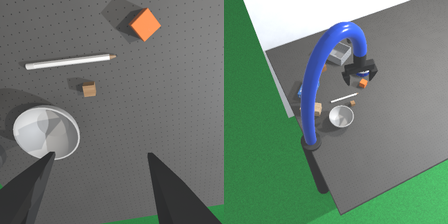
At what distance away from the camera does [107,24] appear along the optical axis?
25.7 cm

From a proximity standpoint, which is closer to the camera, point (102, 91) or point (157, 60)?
point (157, 60)

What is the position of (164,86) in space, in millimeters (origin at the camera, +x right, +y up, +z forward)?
(92, 46, 307)

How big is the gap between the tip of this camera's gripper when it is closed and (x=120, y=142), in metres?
0.205

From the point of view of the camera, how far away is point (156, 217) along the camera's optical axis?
1898 mm

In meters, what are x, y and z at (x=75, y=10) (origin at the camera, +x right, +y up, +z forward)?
(-0.052, 0.143, 0.247)

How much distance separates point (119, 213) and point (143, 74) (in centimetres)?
39.8

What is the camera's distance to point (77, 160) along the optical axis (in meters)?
0.385

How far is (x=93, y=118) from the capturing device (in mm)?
334

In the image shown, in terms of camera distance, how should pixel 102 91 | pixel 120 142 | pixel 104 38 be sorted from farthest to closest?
pixel 120 142 → pixel 102 91 → pixel 104 38

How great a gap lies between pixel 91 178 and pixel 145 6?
36.1cm

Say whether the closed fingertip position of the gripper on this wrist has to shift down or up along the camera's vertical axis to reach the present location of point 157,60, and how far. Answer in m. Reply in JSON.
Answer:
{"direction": "up", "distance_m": 0.123}

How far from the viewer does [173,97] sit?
0.318m

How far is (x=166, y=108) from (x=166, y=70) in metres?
0.074

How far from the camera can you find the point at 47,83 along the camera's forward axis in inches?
11.70

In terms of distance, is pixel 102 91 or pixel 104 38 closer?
pixel 104 38

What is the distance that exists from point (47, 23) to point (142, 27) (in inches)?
5.36

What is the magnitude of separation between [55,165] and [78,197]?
4.70 inches

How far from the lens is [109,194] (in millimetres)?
445

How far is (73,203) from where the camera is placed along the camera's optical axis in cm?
45.8

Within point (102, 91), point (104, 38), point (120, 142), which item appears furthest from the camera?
point (120, 142)

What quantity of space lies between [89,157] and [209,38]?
0.313 metres

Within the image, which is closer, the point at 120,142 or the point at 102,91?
the point at 102,91

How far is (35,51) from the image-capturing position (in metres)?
0.272

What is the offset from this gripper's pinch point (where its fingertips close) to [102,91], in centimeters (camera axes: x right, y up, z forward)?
(-0.7, 7.5, 14.4)

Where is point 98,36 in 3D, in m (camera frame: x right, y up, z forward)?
(-0.020, 0.114, 0.264)
